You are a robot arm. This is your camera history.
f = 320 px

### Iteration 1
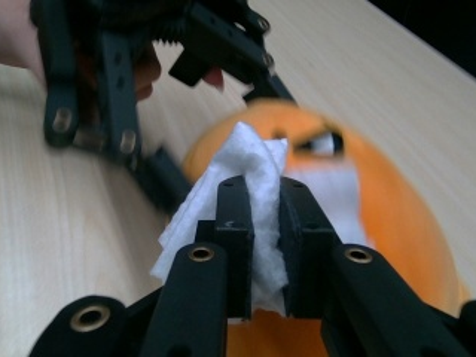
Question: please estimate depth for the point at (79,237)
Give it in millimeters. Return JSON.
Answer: {"result_mm": 188}


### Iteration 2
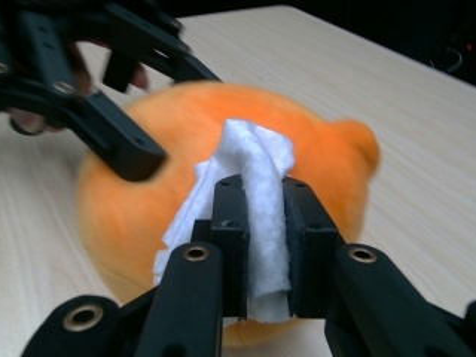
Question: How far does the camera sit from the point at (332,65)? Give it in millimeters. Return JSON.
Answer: {"result_mm": 445}


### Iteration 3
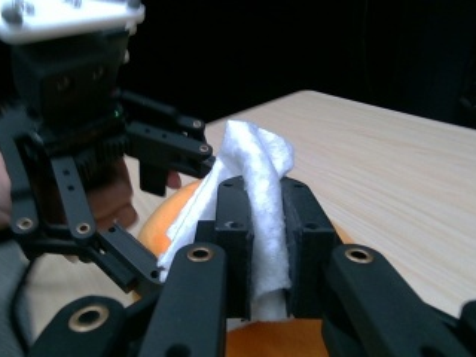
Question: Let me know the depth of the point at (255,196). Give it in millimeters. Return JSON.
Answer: {"result_mm": 91}

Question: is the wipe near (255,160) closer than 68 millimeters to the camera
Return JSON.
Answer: {"result": false}

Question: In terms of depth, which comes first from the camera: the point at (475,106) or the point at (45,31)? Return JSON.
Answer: {"result": "point at (45,31)"}


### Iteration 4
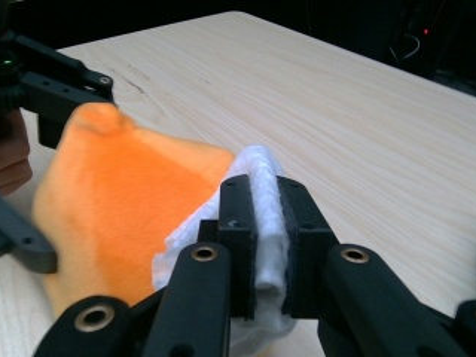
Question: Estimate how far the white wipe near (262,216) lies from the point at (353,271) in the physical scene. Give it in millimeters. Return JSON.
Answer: {"result_mm": 30}

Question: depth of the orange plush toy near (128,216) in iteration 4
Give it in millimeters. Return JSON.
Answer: {"result_mm": 114}

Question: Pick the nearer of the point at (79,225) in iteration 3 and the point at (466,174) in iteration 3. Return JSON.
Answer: {"result": "point at (79,225) in iteration 3"}

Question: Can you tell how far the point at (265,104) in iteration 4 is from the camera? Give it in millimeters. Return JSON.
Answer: {"result_mm": 391}

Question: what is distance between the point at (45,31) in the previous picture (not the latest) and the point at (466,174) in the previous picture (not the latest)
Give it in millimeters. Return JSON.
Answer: {"result_mm": 448}

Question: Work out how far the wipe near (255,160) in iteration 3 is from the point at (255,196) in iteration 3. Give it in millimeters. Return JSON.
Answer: {"result_mm": 13}

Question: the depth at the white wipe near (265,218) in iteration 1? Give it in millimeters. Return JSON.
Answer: {"result_mm": 90}

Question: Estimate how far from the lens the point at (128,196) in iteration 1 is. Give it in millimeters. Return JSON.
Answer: {"result_mm": 213}

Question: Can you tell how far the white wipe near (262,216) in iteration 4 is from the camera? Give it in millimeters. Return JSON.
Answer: {"result_mm": 88}

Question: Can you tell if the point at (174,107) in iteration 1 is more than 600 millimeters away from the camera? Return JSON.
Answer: {"result": false}

